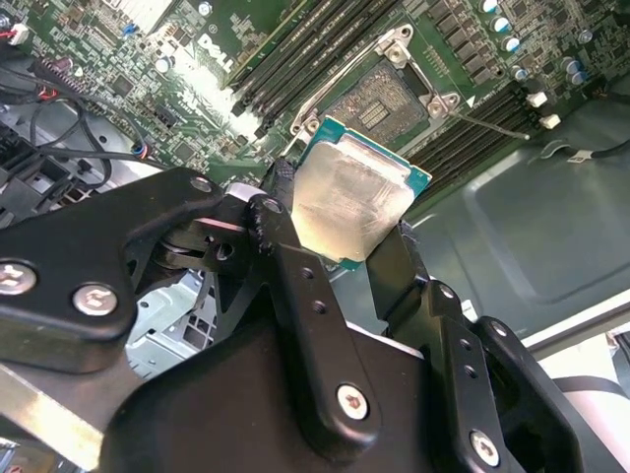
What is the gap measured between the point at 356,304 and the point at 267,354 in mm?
239

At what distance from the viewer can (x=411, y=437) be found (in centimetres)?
7.0

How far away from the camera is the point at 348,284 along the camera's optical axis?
0.330 metres

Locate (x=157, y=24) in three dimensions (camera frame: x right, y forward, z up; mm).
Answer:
(-96, 239, 130)

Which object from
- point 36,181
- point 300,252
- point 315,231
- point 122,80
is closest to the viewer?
point 300,252

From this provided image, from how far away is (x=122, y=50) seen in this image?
0.821 ft

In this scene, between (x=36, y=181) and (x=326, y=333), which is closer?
(x=326, y=333)

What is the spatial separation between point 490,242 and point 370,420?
0.219 metres

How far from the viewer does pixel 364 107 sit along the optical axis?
267 millimetres

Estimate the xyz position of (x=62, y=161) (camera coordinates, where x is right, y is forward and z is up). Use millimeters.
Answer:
(-198, 305, 58)

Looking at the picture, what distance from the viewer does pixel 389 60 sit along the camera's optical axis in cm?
24.9

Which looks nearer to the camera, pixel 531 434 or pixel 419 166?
pixel 531 434

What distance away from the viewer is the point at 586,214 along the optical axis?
217 mm

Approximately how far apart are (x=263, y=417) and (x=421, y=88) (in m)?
0.248

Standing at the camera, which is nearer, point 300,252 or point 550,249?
point 300,252

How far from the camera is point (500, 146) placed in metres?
0.282

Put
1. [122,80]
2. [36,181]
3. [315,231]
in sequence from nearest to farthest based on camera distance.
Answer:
[315,231] → [36,181] → [122,80]

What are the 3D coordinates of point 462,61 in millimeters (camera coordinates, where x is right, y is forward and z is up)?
(96, 250, 112)

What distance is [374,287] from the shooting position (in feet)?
0.470

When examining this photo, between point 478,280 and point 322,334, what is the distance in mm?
194

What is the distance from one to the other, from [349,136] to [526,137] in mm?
199

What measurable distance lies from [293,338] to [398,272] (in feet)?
0.234

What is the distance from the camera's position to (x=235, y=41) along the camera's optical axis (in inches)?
9.70
